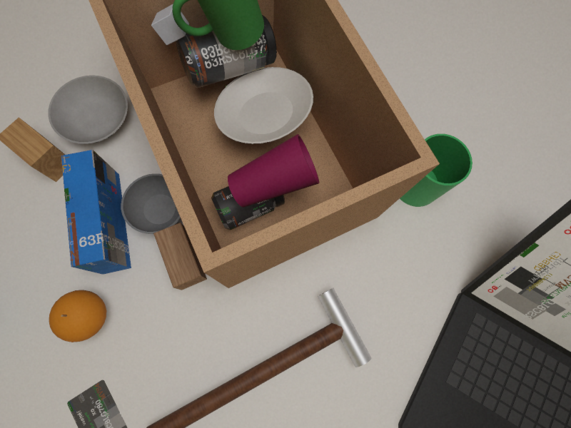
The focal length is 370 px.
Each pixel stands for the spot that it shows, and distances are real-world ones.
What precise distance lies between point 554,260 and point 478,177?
0.19 m

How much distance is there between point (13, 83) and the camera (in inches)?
24.47

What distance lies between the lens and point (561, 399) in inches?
20.39

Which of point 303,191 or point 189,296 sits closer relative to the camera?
point 189,296

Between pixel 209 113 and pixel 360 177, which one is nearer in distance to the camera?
pixel 360 177

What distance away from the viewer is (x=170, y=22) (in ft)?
1.56

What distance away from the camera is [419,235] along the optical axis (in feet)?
1.92

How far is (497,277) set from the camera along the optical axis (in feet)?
1.68

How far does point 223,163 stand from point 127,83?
229mm

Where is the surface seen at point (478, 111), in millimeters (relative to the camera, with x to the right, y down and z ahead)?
(343, -182, 650)

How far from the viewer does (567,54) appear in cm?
69.2

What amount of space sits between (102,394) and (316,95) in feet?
1.75

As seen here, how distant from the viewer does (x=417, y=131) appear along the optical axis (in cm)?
38.6

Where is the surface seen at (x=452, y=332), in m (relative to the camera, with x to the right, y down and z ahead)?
(0.244, 0.174, 0.536)

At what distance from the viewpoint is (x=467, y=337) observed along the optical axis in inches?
21.02

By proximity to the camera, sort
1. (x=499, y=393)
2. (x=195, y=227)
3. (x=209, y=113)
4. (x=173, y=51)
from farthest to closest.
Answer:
(x=209, y=113) > (x=173, y=51) > (x=499, y=393) > (x=195, y=227)
